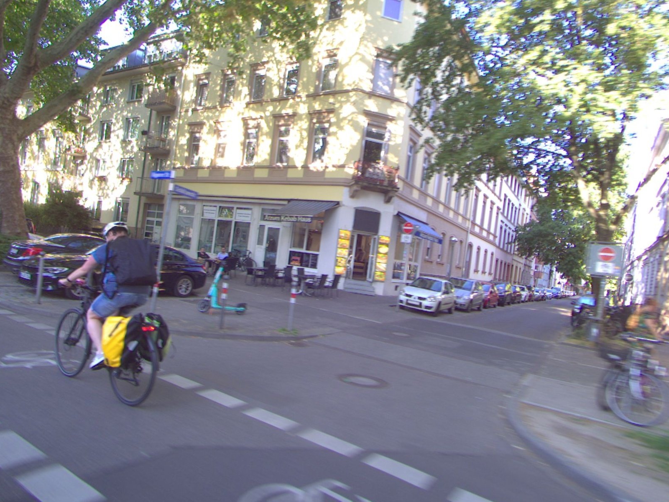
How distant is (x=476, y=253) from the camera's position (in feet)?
115

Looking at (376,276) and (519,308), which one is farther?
(519,308)

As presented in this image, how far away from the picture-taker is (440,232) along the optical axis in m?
26.5

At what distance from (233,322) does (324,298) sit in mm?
6881

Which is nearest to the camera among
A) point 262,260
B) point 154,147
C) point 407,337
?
point 407,337

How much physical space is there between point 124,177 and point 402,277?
21210 millimetres

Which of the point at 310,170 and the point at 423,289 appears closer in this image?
the point at 423,289

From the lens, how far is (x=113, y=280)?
3.61 metres

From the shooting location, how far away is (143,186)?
28433 millimetres

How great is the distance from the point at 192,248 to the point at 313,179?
9.38 meters

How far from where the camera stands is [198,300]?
11569 millimetres

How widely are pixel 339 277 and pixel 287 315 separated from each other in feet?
17.5

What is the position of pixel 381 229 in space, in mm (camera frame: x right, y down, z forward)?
(2349, -995, 20270)

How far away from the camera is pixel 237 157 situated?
2383 cm

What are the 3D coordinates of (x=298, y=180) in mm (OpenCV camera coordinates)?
(-1830, -3425, 21206)

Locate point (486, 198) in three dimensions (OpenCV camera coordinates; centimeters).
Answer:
(1325, -437, 3590)

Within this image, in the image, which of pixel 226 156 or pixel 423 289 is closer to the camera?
pixel 423 289

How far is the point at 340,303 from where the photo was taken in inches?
595

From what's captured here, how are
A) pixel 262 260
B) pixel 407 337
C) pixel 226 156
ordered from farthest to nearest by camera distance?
pixel 226 156
pixel 262 260
pixel 407 337

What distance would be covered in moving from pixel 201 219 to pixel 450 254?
56.6 ft

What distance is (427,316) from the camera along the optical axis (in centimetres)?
1582

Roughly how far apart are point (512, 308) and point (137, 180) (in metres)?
27.1

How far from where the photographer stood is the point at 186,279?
12112 mm
